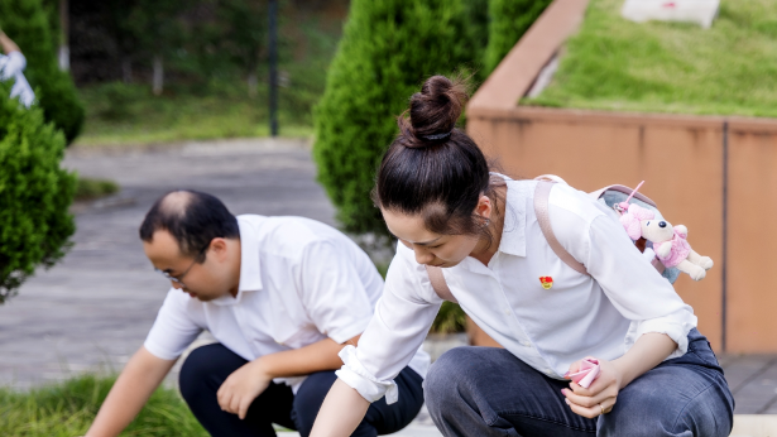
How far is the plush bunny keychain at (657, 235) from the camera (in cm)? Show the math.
Endpoints: (626, 198), (700, 280)
Real size ≈ 30.2 cm
Size in the image = √((700 - 626)² + (280 - 198)²) = 110 px
Focal length ≈ 2300 px
Depth = focal length · real size / size in the image = 2300 · 30.2 / 110 = 631.5 cm
